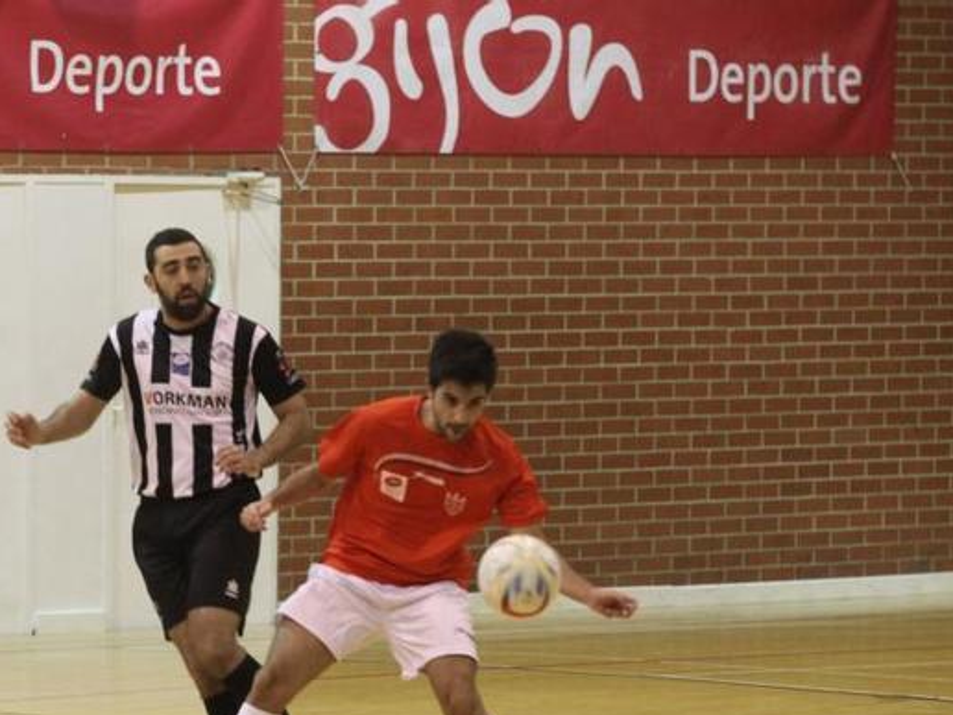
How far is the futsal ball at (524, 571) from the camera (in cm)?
906.2
